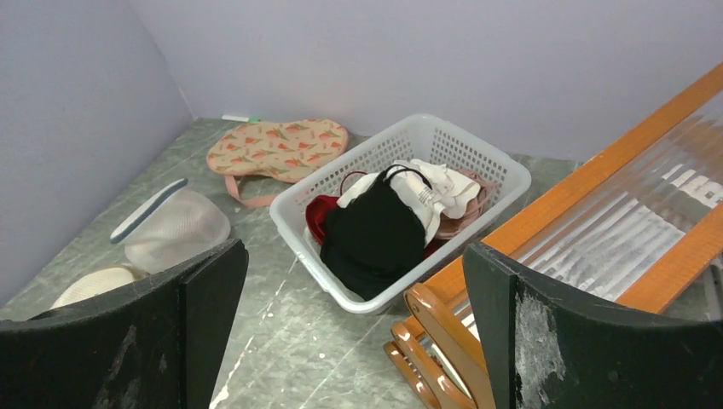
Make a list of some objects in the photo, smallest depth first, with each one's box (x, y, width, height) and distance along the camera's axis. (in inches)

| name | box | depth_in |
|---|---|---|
| black cloth bag | [321, 165, 110, 136] | 20.9 |
| white cloth | [337, 159, 144, 85] | 24.1 |
| red cloth | [305, 195, 141, 63] | 24.4 |
| white plastic basket | [270, 114, 261, 200] | 27.6 |
| orange patterned fabric pouch | [207, 119, 142, 89] | 30.9 |

